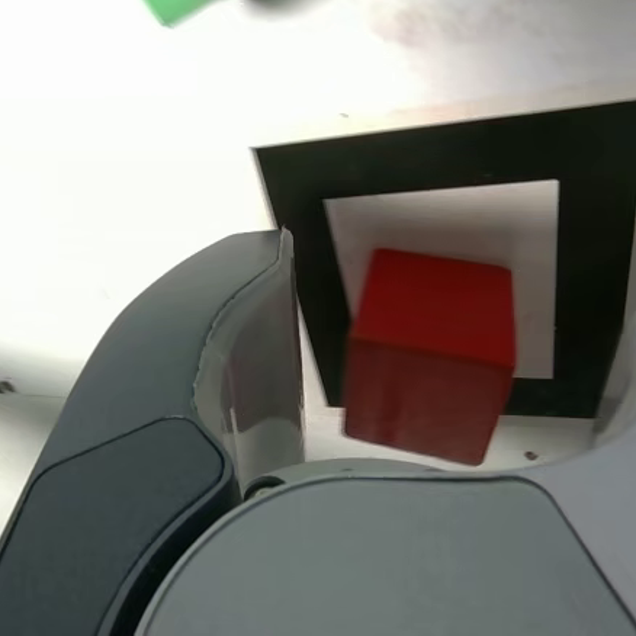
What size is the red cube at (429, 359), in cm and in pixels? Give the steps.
Actual size ≈ 5.4 cm
Endpoints: (413, 451), (448, 259)
Apparent size = √((448 - 413)² + (451 - 259)²) = 195 px
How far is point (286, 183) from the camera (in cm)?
16.5
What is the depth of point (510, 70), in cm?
13.0
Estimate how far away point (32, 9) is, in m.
0.154
